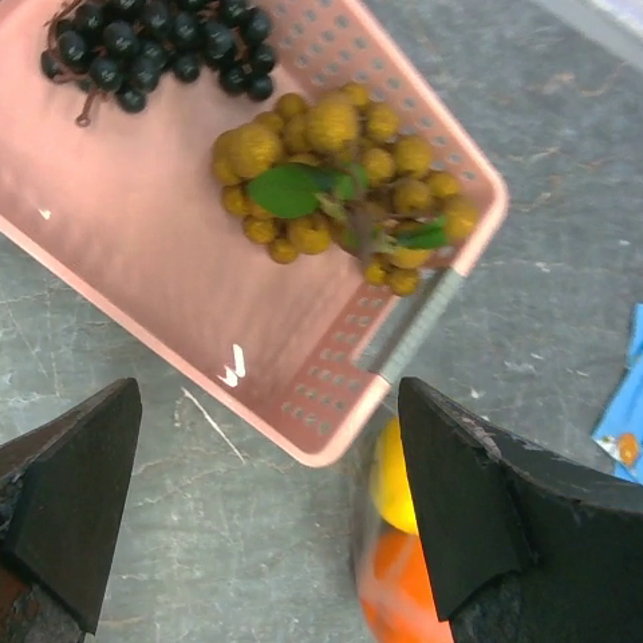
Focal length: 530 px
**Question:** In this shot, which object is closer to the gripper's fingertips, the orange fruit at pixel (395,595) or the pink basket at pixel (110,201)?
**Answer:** The pink basket.

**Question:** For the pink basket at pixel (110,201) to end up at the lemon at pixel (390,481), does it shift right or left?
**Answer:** Right.

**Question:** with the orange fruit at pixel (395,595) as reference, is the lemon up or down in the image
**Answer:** Up.

